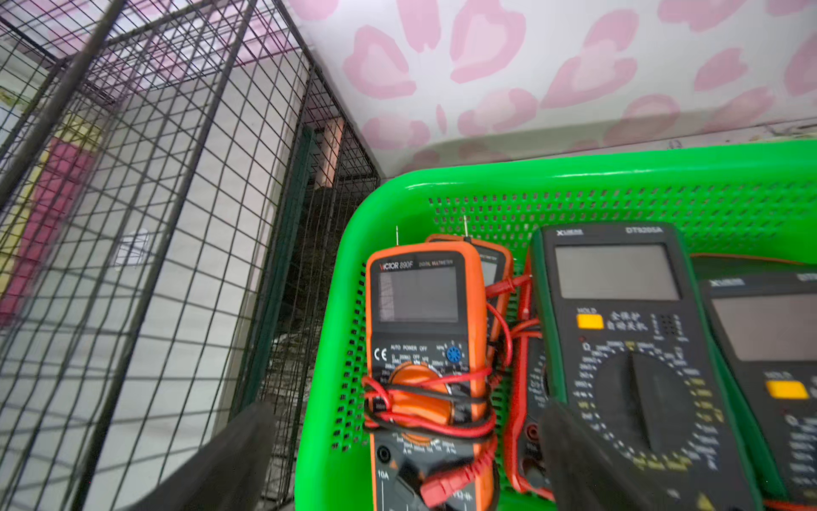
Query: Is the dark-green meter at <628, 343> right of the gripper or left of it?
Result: Right.
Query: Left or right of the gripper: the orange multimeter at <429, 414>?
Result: Right.
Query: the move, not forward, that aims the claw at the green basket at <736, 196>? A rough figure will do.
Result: 0.21 m to the right, 0.04 m up.
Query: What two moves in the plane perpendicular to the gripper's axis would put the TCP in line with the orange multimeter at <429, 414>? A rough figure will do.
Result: 0.01 m to the right, 0.06 m down.
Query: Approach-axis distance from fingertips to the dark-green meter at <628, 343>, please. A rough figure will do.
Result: Roughly 0.06 m.
